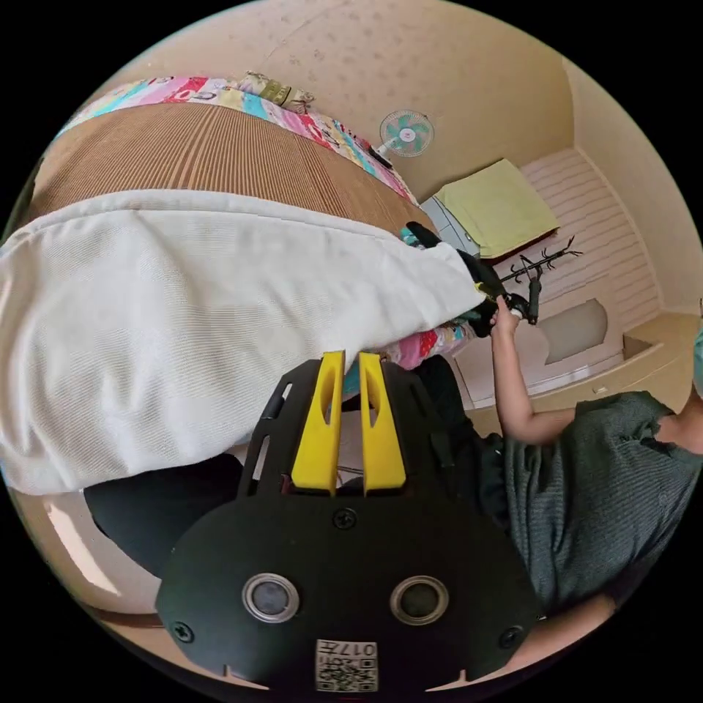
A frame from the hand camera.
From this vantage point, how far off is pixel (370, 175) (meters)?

~0.813 m.

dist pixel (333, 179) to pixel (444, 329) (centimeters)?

~64.7 cm.

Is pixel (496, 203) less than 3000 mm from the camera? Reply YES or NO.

YES.

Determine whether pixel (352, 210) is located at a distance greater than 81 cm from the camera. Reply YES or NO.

NO.

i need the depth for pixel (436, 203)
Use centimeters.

~192.7 cm.

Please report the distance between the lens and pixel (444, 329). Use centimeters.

~66.5 cm.

